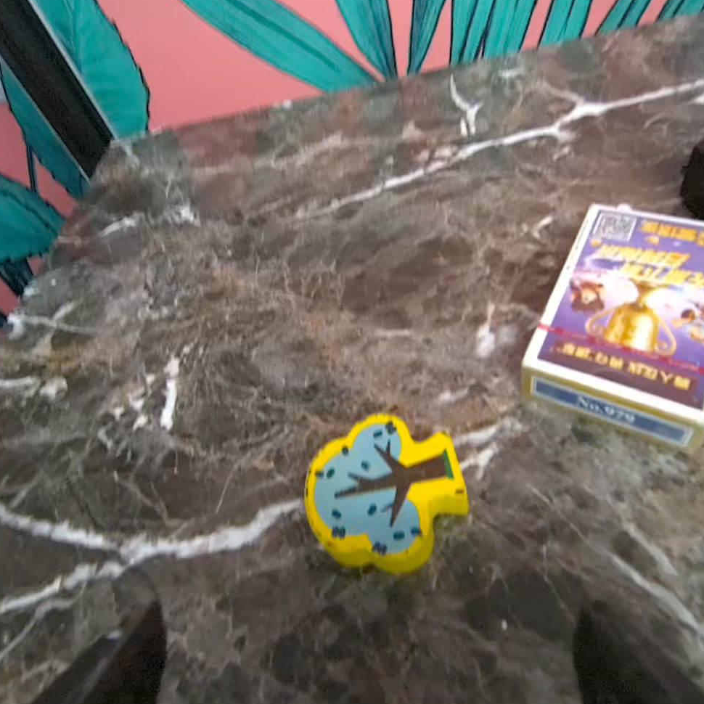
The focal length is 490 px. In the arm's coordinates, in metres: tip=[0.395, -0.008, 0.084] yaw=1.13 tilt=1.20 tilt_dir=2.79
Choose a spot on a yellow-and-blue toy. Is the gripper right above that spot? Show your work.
Yellow-and-blue toy: at (383, 503)
Going straight down, the gripper lands at: (411, 683)
Error right in the image ≈ -0.004 m
Error up in the image ≈ 0.046 m
Image right, in the arm's axes = (cos(yaw), sin(yaw)) = (cos(1.13), sin(1.13)) = (0.427, 0.904)
Image up, in the arm's axes = (-sin(yaw), cos(yaw)) = (-0.904, 0.427)
Move = error right * image right + error up * image up = -0.004 * (0.427, 0.904) + 0.046 * (-0.904, 0.427) = (-0.043, 0.016) m
New position = tip + move = (0.395, -0.008) + (-0.043, 0.016) = (0.352, 0.008) m
Distance to move = sqrt((-0.043)^2 + 0.016^2) = 0.046 m
Lined up (within 0.02 m)? 0.046 >= 0.02, so no
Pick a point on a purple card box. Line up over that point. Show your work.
Purple card box: at (636, 318)
Going straight down, the gripper lands at: (411, 683)
Error right in the image ≈ 0.093 m
Error up in the image ≈ 0.099 m
Image right, in the arm's axes = (cos(yaw), sin(yaw)) = (cos(1.13), sin(1.13)) = (0.427, 0.904)
Image up, in the arm's axes = (-sin(yaw), cos(yaw)) = (-0.904, 0.427)
Move = error right * image right + error up * image up = 0.093 * (0.427, 0.904) + 0.099 * (-0.904, 0.427) = (-0.050, 0.126) m
New position = tip + move = (0.395, -0.008) + (-0.050, 0.126) = (0.345, 0.118) m
Distance to move = sqrt((-0.050)^2 + 0.126^2) = 0.136 m
Lined up before moving (within 0.02 m)? 0.136 >= 0.02, so no
